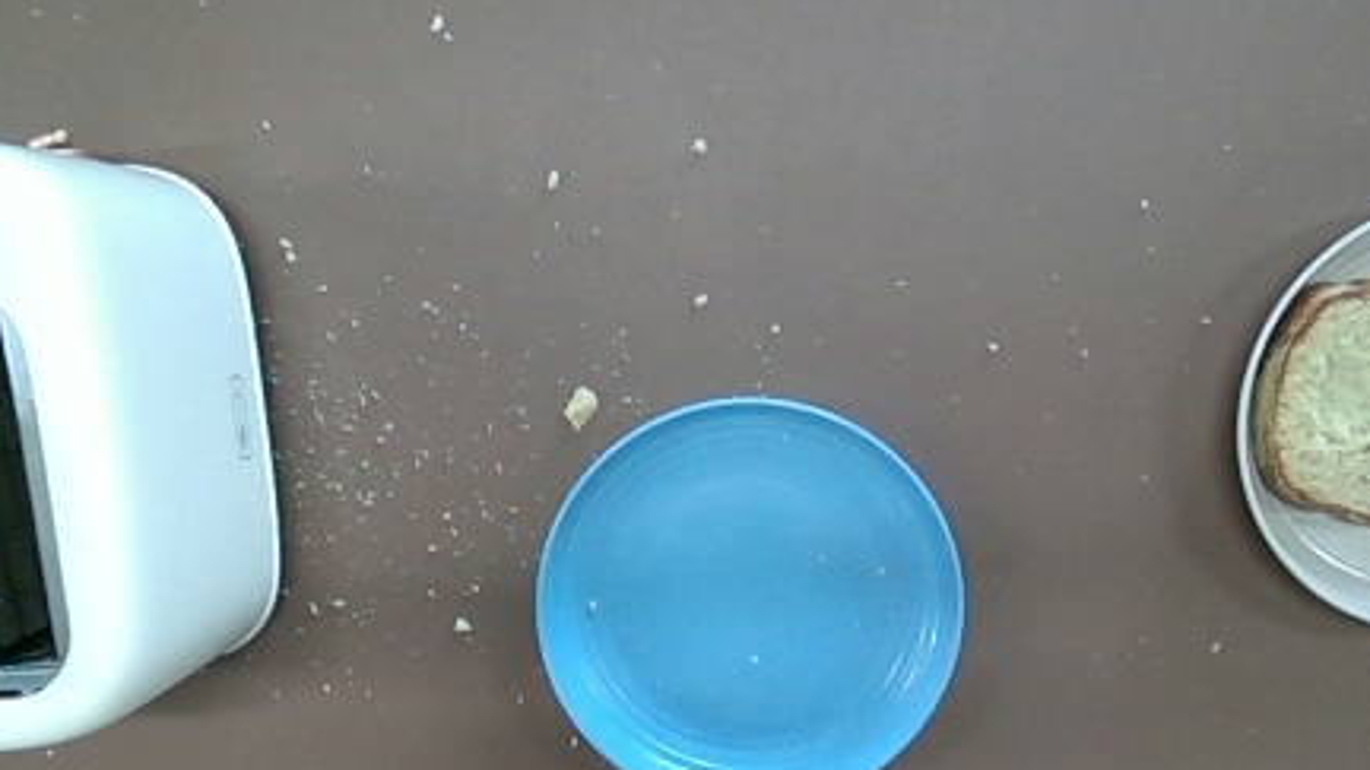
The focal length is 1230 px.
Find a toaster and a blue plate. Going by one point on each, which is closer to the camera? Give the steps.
Toaster: at (45, 296), depth ≈ 42.4 cm
Blue plate: at (753, 594), depth ≈ 58.9 cm
Compare the depths: 42.4 < 58.9
Closer to the camera: toaster
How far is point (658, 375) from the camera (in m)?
0.579
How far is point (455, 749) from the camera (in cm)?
61.5
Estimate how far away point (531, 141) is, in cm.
56.3
